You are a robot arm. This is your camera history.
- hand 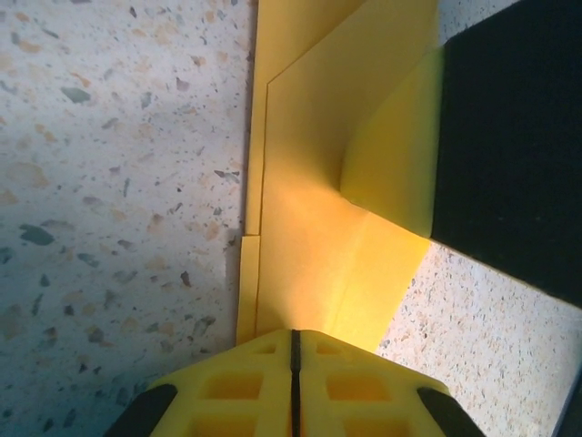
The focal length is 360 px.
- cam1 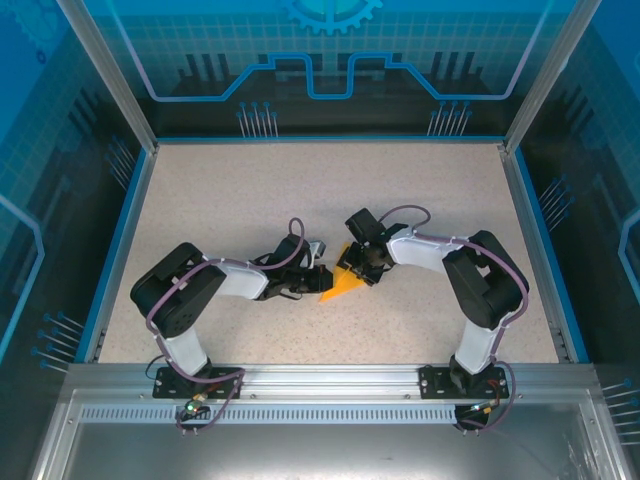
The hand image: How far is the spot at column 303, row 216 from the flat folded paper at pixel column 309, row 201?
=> My estimate is 0.5 cm.
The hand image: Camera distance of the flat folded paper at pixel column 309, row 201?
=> Around 9.9 cm.
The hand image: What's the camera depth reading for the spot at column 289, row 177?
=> Around 9.5 cm.
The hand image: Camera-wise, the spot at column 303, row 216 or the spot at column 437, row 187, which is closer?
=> The spot at column 437, row 187, by the look of it.
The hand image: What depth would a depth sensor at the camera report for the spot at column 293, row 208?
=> Roughly 9.6 cm.
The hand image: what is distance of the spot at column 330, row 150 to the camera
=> Somewhere near 10.3 cm.
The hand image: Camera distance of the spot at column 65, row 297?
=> Approximately 6.4 cm.
